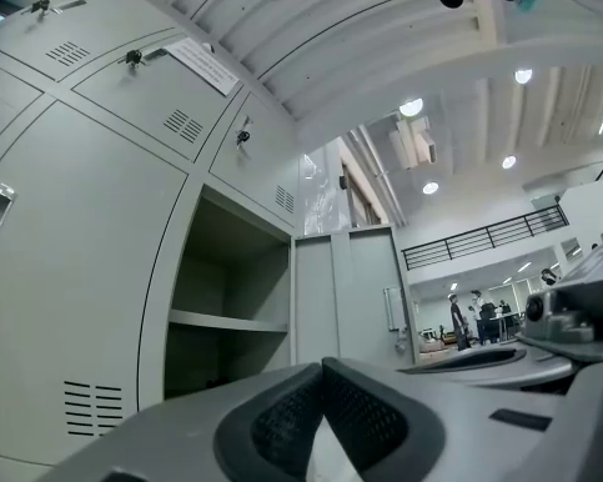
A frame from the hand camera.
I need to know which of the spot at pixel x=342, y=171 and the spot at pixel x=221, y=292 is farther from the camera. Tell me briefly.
I think the spot at pixel x=342, y=171.

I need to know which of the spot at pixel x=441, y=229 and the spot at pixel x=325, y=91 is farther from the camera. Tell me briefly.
I think the spot at pixel x=441, y=229.

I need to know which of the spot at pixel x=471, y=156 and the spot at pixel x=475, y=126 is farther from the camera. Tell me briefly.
I think the spot at pixel x=471, y=156.

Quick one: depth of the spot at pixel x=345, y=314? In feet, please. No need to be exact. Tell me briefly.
Around 1 foot.

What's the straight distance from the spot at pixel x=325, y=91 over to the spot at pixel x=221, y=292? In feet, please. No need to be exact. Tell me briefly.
Best guess: 6 feet.

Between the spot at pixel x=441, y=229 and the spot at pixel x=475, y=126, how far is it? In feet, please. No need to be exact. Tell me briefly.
roughly 11 feet

